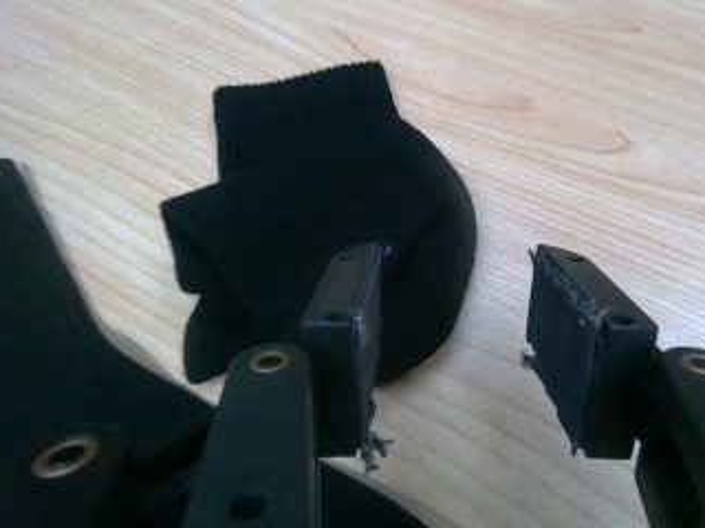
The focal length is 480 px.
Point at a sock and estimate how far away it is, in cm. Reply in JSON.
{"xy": [340, 181], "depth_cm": 15.0}
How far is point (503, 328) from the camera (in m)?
0.16
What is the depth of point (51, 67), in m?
0.22
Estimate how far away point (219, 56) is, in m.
0.22
